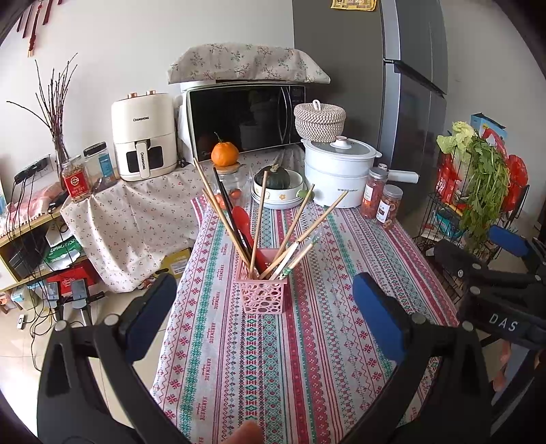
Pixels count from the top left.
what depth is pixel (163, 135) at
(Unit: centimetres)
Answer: 60.0 centimetres
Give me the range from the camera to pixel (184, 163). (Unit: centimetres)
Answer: 70.9 centimetres
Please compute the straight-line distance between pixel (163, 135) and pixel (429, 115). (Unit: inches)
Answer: 46.8 inches
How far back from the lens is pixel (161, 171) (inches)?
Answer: 25.5 inches
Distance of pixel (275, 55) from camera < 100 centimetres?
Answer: yes
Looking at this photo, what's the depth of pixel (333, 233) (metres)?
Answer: 0.523 metres
